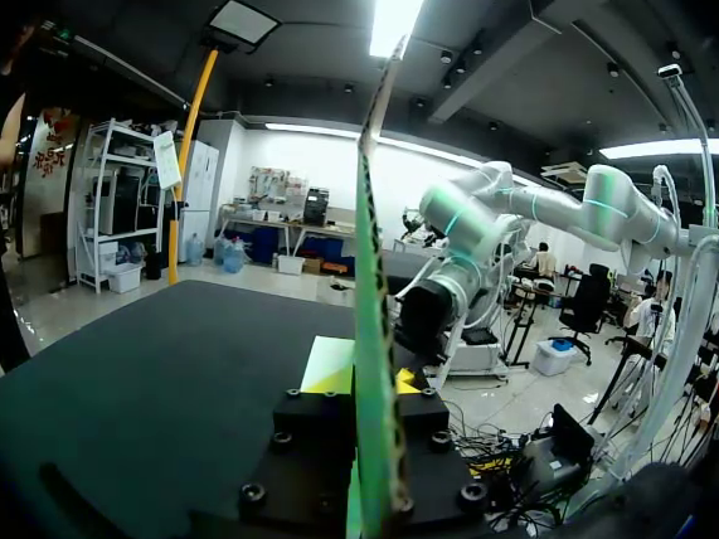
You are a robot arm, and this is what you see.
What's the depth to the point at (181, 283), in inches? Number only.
26.7
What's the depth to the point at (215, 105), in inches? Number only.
143.9
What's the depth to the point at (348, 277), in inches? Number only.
173.0
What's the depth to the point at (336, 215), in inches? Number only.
187.9
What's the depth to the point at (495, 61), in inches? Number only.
73.5
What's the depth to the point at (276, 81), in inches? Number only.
150.0
